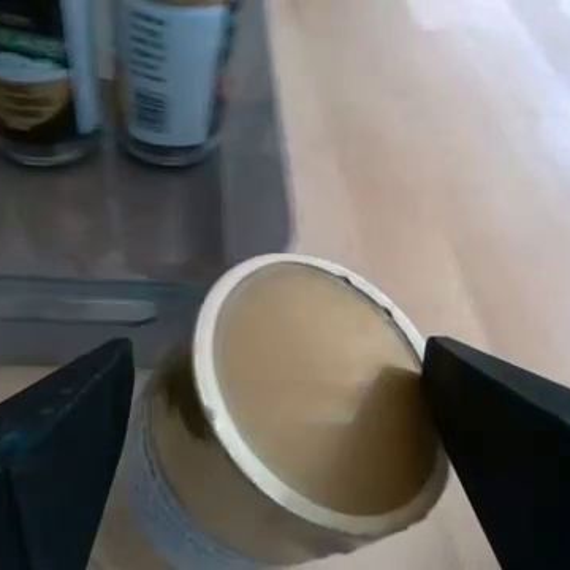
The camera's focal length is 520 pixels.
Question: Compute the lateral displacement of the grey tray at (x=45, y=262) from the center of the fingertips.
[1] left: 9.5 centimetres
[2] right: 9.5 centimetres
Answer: [1]

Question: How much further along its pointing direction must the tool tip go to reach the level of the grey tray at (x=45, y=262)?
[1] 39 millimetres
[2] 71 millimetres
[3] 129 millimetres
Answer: [3]

